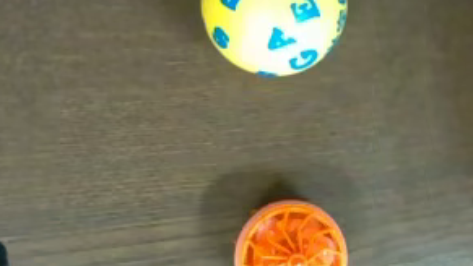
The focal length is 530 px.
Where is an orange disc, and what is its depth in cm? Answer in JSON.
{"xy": [291, 248], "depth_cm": 23.7}
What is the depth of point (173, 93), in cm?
26.8
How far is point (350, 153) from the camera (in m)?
0.276
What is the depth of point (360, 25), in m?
0.287
